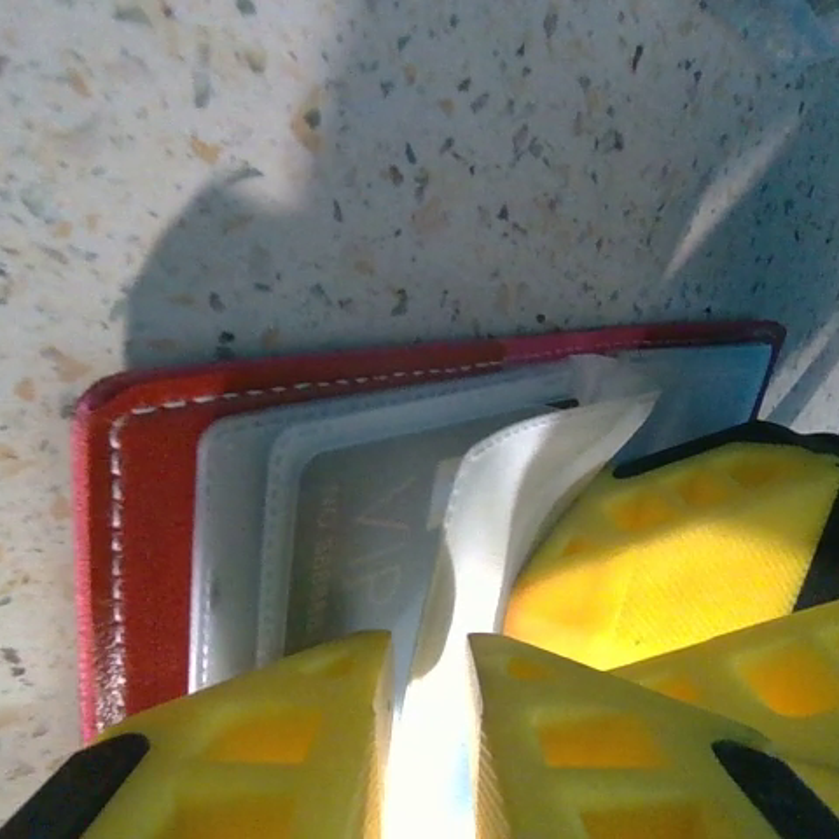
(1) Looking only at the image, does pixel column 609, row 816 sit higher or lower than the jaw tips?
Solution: Lower
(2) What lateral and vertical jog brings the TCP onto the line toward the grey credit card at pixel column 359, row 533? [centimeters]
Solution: Left: 0.9 centimetres, up: 2.0 centimetres
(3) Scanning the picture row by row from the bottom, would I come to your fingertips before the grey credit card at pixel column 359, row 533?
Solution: Yes
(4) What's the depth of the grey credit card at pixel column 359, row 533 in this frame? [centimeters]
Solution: Approximately 8.8 centimetres
